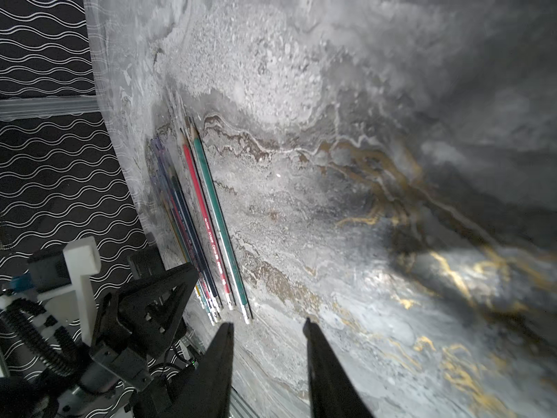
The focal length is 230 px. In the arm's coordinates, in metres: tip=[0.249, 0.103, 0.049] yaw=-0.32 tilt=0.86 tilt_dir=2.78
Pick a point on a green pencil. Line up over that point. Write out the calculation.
Green pencil: at (221, 230)
Going straight down, the gripper lands at: (340, 284)
Gap right in the picture ≈ -0.121 m
Gap up in the picture ≈ -0.023 m (as if seen from straight overhead; perspective puts the point's pixel above the landing spot)
Picture right, in the arm's axes = (cos(yaw), sin(yaw)) = (cos(-0.32), sin(-0.32)) = (0.949, -0.315)
Picture up, in the arm's axes = (-sin(yaw), cos(yaw)) = (0.315, 0.949)
Move = gap right × picture right + gap up × picture up = -0.121 × (0.949, -0.315) + (-0.023) × (0.315, 0.949) = (-0.122, 0.016) m
Goal = tip + move = (0.249, 0.103) + (-0.122, 0.016) = (0.127, 0.119) m
Length of the move = √((-0.122)² + 0.016²) = 0.123 m
Lined up to begin with (within 0.02 m)? 0.123 ≥ 0.02, so no
